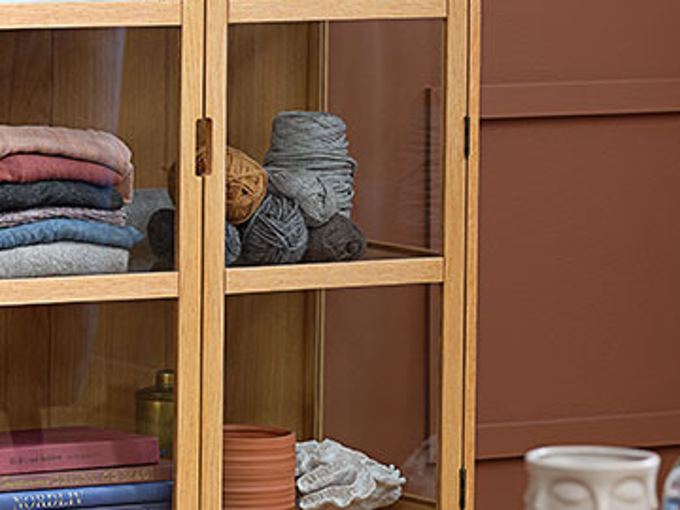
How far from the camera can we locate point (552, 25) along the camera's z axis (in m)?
6.67

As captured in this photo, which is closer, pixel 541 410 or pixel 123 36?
pixel 123 36

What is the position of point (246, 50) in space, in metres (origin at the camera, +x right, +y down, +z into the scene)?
(-0.13, -0.28, 5.65)

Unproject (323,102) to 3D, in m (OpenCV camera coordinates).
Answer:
(-0.02, -0.21, 5.78)

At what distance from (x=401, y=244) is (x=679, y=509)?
2.37 m

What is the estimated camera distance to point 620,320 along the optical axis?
683 centimetres

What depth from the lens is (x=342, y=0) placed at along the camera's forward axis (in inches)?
227

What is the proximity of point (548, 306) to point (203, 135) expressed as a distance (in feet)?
4.15

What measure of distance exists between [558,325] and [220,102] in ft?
4.24

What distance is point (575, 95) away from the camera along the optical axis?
6683 mm

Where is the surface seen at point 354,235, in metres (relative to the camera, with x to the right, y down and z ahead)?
(0.02, -0.03, 5.87)

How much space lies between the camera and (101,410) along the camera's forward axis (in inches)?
222

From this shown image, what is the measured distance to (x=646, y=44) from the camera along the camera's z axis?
6782mm

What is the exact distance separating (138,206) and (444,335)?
572 mm

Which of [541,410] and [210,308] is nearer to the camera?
[210,308]

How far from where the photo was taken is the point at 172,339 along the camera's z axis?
5.66 meters

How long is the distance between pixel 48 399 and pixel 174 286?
229mm

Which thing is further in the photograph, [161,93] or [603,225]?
[603,225]

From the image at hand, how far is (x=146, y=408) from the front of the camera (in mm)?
5676

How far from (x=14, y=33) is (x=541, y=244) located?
58.7 inches

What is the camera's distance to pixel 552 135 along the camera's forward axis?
6.69m
